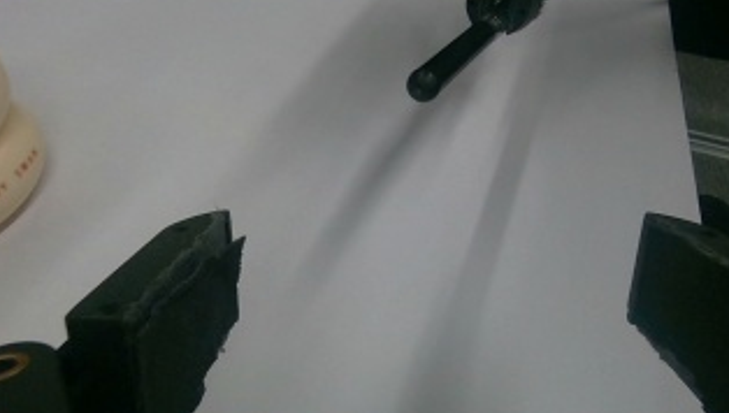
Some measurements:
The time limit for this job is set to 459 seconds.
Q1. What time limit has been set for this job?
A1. 459 seconds

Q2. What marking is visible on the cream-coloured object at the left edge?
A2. It bears small reddish-brown printed lettering, only part of which is in view.

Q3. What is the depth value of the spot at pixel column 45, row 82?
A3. 30.6 centimeters

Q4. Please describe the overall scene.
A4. Two dark gripper jaws with rough edges extend over a plain, pale surface. A dark rod enters from the top, and part of a rounded cream-coloured object is visible at the left. Soft shadows stretch across the surface, and a darker area lies beyond its right-hand edge.

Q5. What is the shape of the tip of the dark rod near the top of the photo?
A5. Rounded, like a ball

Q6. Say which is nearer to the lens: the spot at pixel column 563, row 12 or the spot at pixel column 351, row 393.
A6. the spot at pixel column 351, row 393

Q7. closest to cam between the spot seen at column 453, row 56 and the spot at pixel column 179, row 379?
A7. the spot at pixel column 179, row 379

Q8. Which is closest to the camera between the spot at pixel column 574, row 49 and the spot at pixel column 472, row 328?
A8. the spot at pixel column 472, row 328

